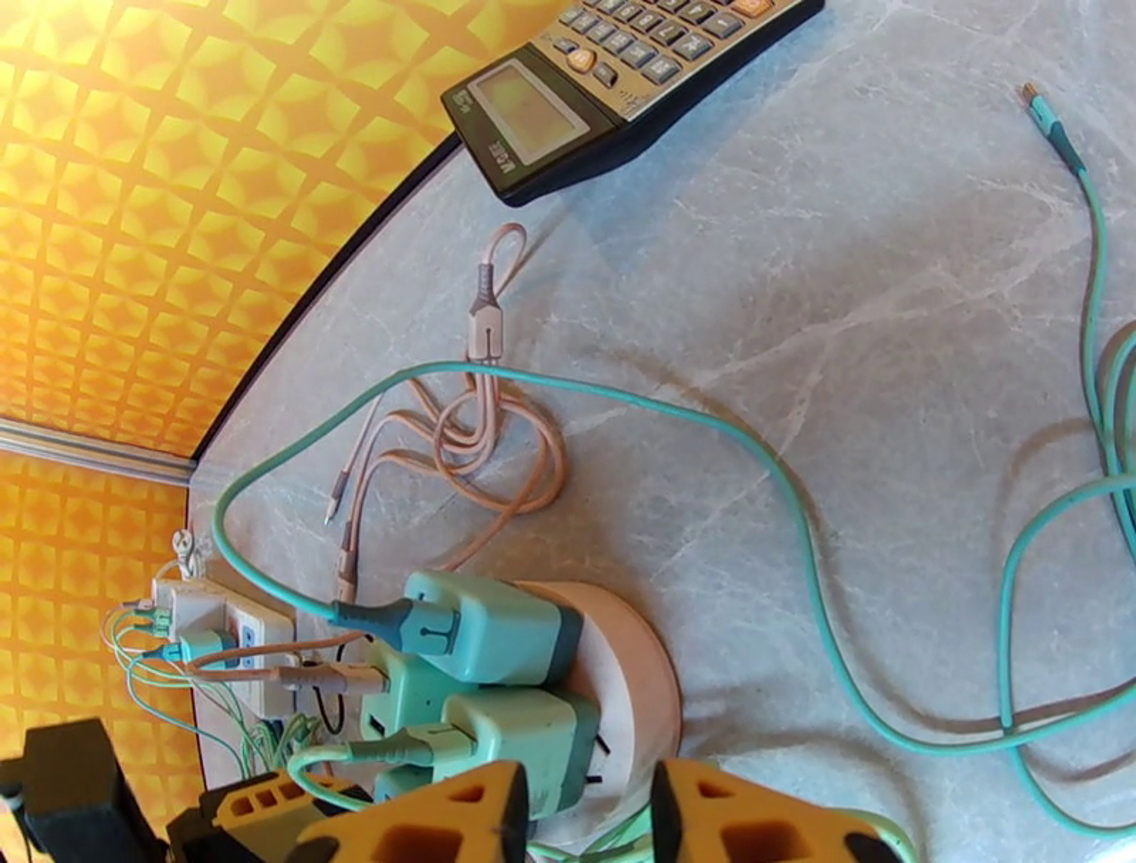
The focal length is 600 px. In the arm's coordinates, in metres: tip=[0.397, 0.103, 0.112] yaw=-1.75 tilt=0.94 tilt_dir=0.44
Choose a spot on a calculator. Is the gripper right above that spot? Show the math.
Calculator: pixel (612, 80)
Going straight down, the gripper lands at: (803, 683)
Gap right in the image ≈ -0.043 m
Gap up in the image ≈ 0.254 m
Image right, in the arm's axes = (cos(yaw), sin(yaw)) = (cos(-1.75), sin(-1.75)) = (-0.178, -0.984)
Image up, in the arm's axes = (-sin(yaw), cos(yaw)) = (0.984, -0.178)
Move = gap right · image right + gap up · image up = -0.043 · (-0.178, -0.984) + 0.254 · (0.984, -0.178) = (0.258, -0.003) m
Target = tip + move = (0.397, 0.103) + (0.258, -0.003) = (0.655, 0.100) m
Length of the move = √(0.258² + (-0.003)²) = 0.258 m
Lined up (within 0.02 m)? 0.258 ≥ 0.02, so no
